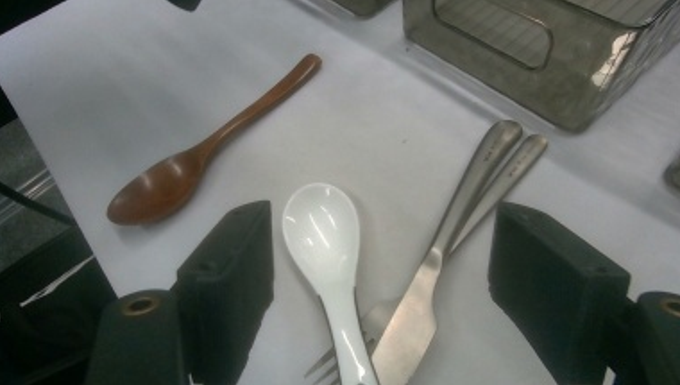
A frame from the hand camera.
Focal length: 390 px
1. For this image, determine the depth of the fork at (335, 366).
17.6cm.
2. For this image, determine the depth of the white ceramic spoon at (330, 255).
20.8cm.
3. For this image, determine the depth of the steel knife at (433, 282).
19.0cm.
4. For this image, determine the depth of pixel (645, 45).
19.2cm.
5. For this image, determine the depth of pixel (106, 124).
30.9cm.
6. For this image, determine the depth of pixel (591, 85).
20.1cm.
